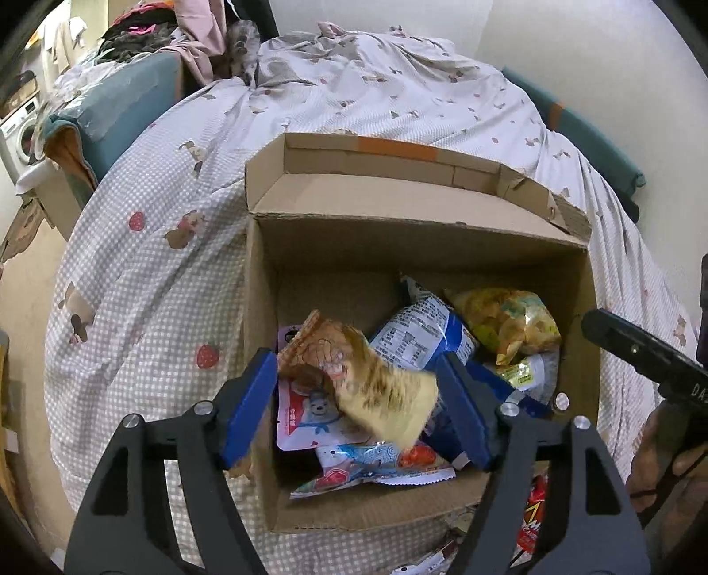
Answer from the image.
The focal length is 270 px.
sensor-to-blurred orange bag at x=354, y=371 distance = 6 inches
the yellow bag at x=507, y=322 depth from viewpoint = 8 inches
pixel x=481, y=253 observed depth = 8 inches
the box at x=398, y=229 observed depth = 6 inches
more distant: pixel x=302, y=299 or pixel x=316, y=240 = pixel x=302, y=299
